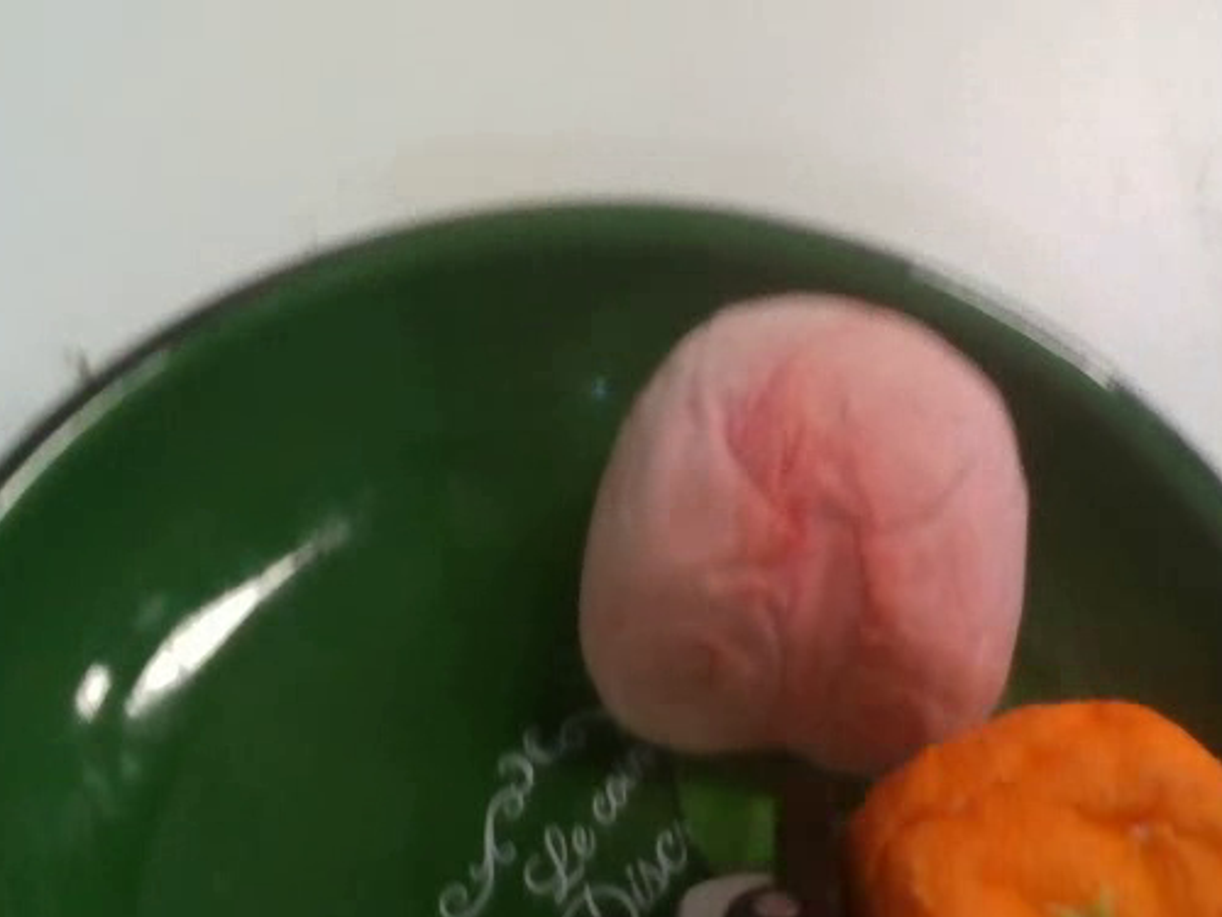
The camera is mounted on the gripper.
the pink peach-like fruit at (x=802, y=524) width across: 6.3 centimetres
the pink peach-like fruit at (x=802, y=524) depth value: 19.5 centimetres
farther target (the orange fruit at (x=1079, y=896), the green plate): the green plate
